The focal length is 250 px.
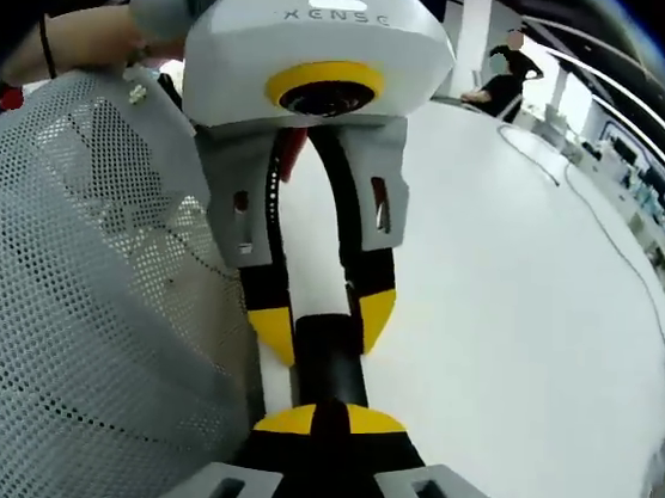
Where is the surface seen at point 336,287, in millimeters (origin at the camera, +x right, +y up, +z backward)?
(3, -28, -184)

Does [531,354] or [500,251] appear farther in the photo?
[500,251]

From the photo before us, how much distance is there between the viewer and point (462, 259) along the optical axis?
0.212 m

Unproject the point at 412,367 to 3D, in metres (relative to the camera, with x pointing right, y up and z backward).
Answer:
(0.052, -0.075, -0.144)

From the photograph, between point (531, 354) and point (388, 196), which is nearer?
point (388, 196)

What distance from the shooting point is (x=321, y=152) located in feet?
0.352

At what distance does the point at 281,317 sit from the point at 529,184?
49.2 centimetres

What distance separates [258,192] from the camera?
10.0 centimetres

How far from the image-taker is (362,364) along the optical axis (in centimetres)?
14.5

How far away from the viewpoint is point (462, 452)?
10.3 cm

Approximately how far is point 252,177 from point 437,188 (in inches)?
10.18

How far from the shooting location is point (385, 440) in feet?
0.205

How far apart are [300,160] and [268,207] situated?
23.1 cm

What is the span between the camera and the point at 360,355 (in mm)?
146

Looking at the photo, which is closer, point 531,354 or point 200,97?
point 200,97

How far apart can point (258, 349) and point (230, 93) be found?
14.5 cm

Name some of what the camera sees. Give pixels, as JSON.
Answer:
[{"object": "cable", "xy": [595, 215]}, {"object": "person", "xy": [512, 73]}]

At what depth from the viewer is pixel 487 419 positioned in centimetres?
11.6
